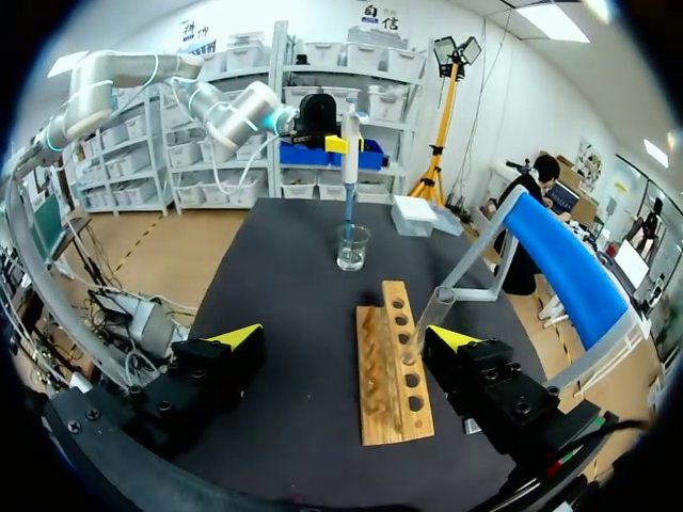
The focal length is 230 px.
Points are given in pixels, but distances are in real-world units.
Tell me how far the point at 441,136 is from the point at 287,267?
5.594ft

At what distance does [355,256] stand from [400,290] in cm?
14.7

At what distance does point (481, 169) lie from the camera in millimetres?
2266

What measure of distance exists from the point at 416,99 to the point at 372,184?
98.6 cm

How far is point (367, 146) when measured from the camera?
2030 millimetres

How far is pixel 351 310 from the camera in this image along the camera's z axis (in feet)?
1.322

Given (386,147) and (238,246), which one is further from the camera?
(386,147)

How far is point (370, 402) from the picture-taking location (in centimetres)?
25.7

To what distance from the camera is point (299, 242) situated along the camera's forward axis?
55.0 cm

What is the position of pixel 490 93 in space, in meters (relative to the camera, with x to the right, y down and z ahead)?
(1.628, -1.756, 1.684)

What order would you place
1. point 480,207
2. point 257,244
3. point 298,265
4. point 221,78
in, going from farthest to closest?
1. point 480,207
2. point 221,78
3. point 257,244
4. point 298,265

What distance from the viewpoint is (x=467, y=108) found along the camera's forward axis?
1.821 metres

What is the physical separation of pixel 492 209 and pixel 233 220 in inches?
103.92

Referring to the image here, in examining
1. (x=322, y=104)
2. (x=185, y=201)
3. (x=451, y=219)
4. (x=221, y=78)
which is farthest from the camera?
(x=185, y=201)

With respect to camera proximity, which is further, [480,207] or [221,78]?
[480,207]

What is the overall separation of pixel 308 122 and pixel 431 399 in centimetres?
51.8

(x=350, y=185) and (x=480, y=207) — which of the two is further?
(x=480, y=207)

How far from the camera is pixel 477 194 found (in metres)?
2.475

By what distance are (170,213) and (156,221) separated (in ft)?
0.644

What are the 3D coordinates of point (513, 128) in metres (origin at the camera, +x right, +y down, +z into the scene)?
(2.085, -1.497, 1.911)

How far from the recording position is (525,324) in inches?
49.79

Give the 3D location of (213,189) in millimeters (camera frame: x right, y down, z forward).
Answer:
(-1249, -565, 1818)

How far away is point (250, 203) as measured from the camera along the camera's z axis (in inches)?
76.69
